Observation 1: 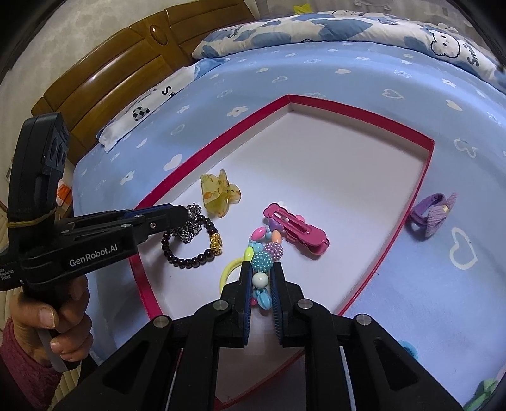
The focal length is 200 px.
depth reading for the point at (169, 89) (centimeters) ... 65
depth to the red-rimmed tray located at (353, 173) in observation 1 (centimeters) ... 16
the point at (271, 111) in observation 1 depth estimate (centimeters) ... 25
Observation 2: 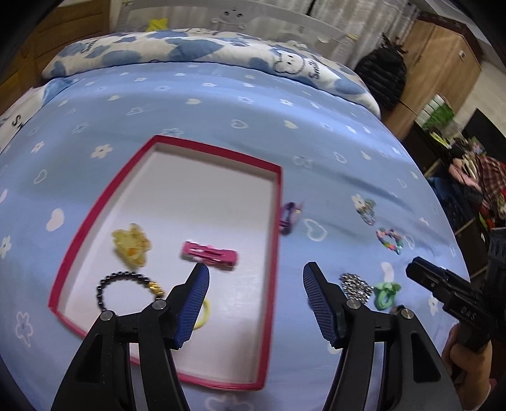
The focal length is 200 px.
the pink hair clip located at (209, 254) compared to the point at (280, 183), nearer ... pink hair clip located at (209, 254)
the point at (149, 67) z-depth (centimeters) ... 53
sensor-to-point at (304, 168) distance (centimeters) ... 35
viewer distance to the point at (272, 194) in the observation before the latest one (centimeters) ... 18
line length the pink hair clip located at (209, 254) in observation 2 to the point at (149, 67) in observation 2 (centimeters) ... 83
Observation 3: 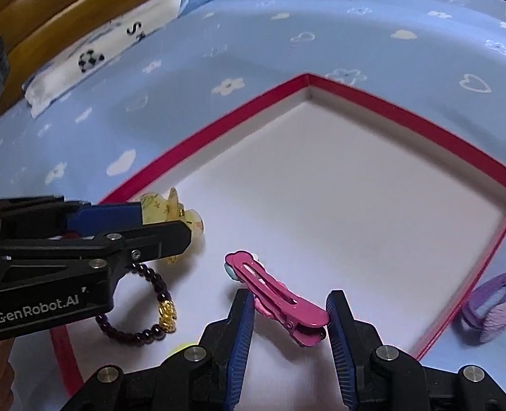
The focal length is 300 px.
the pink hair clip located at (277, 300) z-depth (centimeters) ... 12
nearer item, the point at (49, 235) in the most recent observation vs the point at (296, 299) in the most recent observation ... point at (296, 299) in the most recent observation
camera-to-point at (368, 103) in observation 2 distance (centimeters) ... 89
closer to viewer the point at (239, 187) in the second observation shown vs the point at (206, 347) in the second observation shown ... point at (206, 347) in the second observation shown
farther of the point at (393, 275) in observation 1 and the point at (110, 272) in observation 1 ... point at (110, 272) in observation 1
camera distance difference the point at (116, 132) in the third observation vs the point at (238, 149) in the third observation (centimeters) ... 10
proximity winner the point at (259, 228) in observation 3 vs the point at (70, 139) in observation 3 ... point at (259, 228) in observation 3
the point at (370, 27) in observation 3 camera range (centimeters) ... 36
